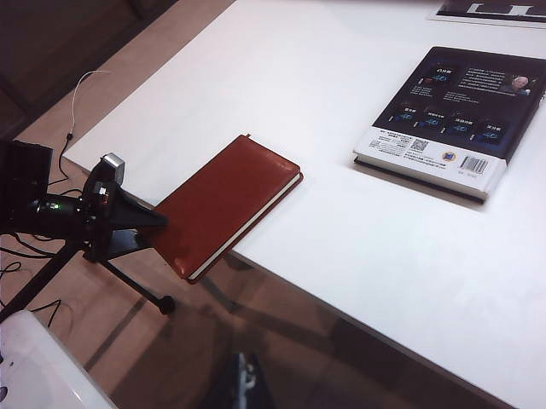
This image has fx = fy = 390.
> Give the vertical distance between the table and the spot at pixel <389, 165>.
approximately 0.017 metres
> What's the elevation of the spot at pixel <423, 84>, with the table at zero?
approximately 0.023 metres
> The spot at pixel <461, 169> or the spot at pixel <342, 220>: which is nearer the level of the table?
the spot at pixel <342, 220>
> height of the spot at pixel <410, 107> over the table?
approximately 0.024 metres
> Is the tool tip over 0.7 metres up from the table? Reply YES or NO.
NO
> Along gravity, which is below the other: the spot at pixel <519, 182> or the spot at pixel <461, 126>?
the spot at pixel <519, 182>
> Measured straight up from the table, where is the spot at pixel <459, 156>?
approximately 0.024 metres
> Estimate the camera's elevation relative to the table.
approximately 0.411 metres
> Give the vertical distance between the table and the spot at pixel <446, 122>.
approximately 0.024 metres
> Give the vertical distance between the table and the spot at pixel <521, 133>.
approximately 0.016 metres
